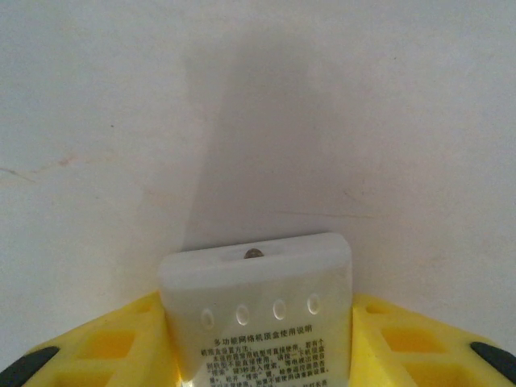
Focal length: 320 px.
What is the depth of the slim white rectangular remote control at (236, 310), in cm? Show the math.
Physical size ≈ 4.5 cm
Endpoints: (166, 310), (350, 310)
Size in pixels = 350 - 166 = 184 px
Depth = focal length * physical size / size in pixels = 320 * 4.5 / 184 = 7.8 cm
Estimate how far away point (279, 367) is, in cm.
8.1
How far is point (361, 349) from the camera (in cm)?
6.1
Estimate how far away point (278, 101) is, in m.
0.076
